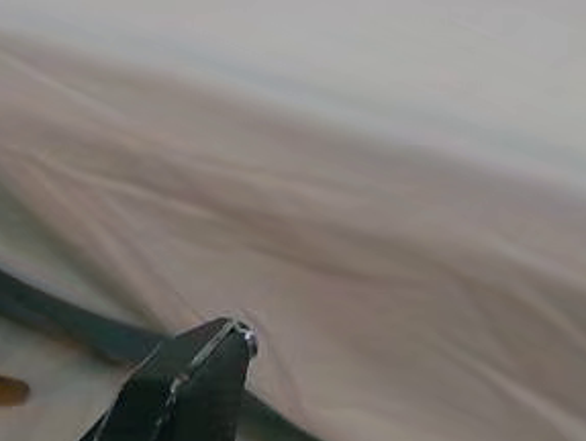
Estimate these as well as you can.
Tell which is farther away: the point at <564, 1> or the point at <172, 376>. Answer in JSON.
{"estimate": "point at <564, 1>"}
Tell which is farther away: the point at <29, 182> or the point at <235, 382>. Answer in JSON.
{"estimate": "point at <29, 182>"}
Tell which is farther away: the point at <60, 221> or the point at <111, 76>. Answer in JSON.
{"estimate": "point at <60, 221>"}
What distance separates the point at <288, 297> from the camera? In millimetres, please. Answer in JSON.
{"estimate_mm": 380}
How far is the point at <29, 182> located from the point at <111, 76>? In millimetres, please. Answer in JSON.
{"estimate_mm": 93}
